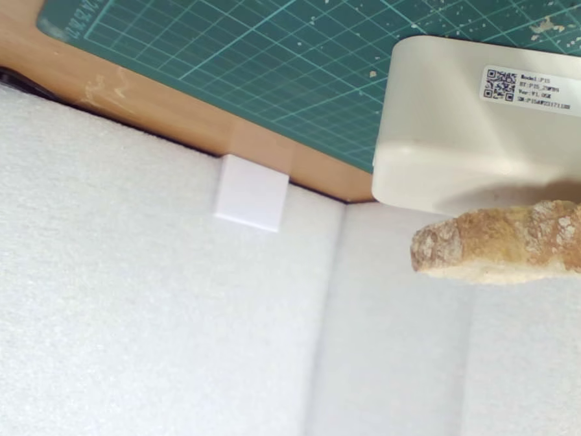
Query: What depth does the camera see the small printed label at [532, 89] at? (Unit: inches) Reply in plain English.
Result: I'd say 9.4 inches.
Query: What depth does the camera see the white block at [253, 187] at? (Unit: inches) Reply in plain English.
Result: I'd say 21.7 inches.
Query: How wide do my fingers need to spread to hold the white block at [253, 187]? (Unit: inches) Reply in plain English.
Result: My estimate is 3.1 inches.
